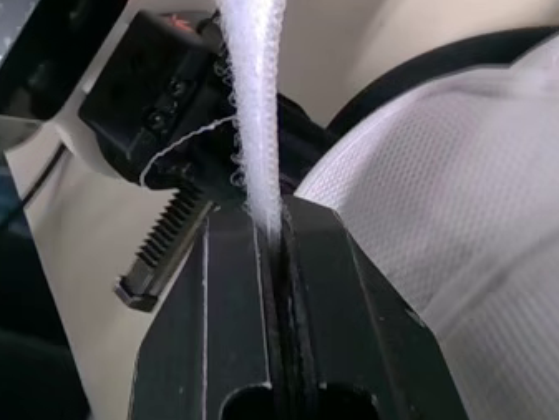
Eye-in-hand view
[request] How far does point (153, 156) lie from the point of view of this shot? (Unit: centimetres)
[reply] ~17.0 cm.
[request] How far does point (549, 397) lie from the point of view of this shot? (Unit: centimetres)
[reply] ~8.1 cm.
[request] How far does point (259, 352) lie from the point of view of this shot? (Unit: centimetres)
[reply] ~6.6 cm.
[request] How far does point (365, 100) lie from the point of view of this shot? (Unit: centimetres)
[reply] ~20.1 cm.
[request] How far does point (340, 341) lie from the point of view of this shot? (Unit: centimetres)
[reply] ~6.7 cm.
